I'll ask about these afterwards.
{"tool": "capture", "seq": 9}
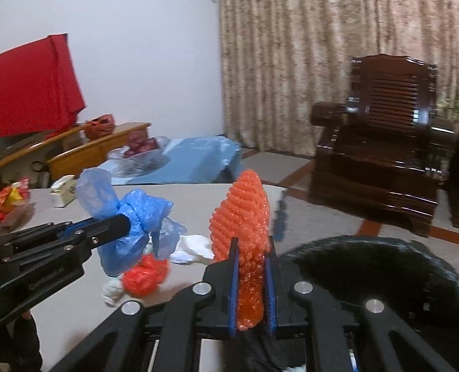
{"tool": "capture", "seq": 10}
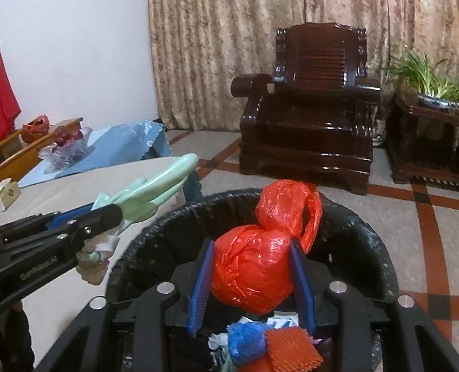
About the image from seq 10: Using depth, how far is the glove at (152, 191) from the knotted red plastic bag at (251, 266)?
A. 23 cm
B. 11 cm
B.

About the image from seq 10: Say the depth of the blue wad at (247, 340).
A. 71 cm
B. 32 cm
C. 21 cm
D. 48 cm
B.

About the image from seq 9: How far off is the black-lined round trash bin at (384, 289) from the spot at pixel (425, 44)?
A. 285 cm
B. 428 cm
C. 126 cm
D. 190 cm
D.

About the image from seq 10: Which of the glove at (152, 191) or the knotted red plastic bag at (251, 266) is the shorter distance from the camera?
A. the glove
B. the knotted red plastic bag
B.

